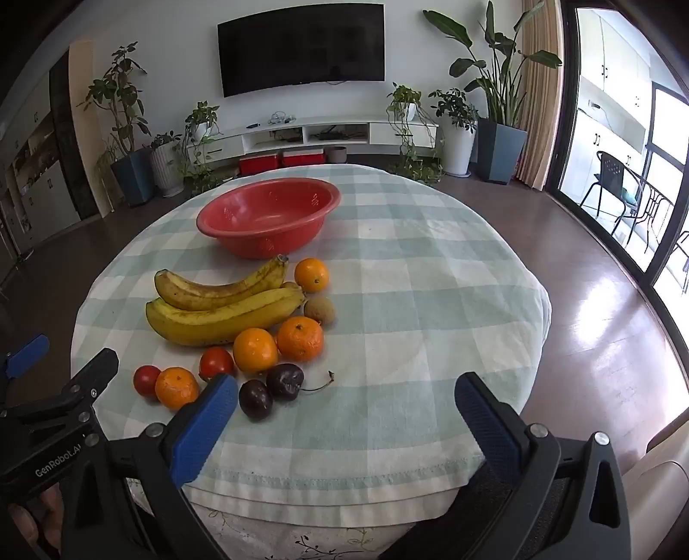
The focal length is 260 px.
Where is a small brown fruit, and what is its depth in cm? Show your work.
Position in the image: (319, 308)
Edges: (306, 301), (336, 317)
Apparent size = √((336 - 306)² + (317 - 301)²) = 34 px
Actual size ≈ 3.0 cm
Distance = focal length × actual size / apparent size = 260 × 3.0 / 34 = 22.9 cm
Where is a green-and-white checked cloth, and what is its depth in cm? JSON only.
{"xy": [434, 300], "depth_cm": 26.4}
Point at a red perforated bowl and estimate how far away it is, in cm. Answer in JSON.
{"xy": [264, 218], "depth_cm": 39.5}
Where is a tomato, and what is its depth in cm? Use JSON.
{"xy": [216, 360], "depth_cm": 19.0}
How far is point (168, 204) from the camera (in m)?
1.761
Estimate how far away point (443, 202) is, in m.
0.441
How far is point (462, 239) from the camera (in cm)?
35.1
